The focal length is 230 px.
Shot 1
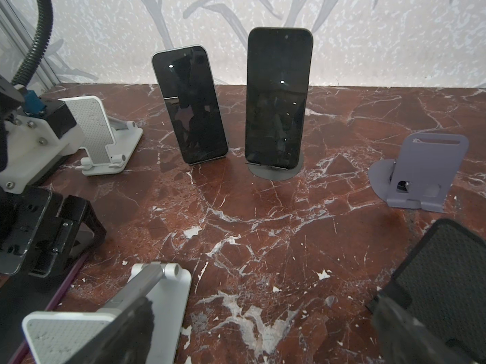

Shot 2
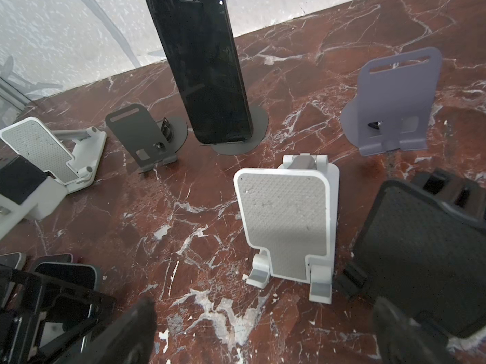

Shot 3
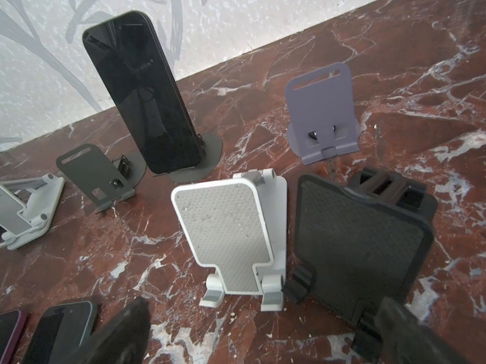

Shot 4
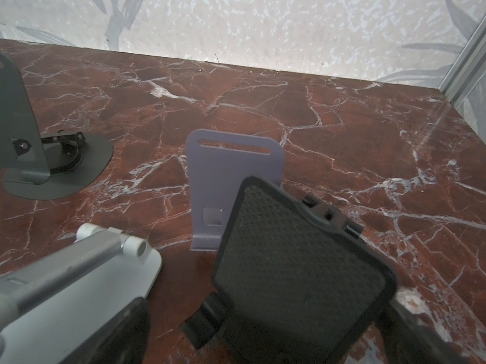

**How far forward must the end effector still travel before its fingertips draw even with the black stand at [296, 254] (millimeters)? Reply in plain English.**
The black stand at [296, 254] lies ahead of the gripper tips, along the gripper axis, by 9 mm.

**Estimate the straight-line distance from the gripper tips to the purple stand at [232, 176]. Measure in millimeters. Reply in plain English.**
Measured at the fingertips, my distance to the purple stand at [232, 176] is 71 mm.

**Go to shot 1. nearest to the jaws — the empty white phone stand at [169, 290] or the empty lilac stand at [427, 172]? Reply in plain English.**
When the empty white phone stand at [169, 290] and the empty lilac stand at [427, 172] are compared by distance to the fingertips, the closer is the empty white phone stand.

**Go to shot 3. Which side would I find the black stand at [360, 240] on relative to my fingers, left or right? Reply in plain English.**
In the photo, the black stand at [360, 240] is found to the right of the gripper.

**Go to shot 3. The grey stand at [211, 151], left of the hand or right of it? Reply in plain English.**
Relative to the end effector, the grey stand at [211, 151] falls on the left.

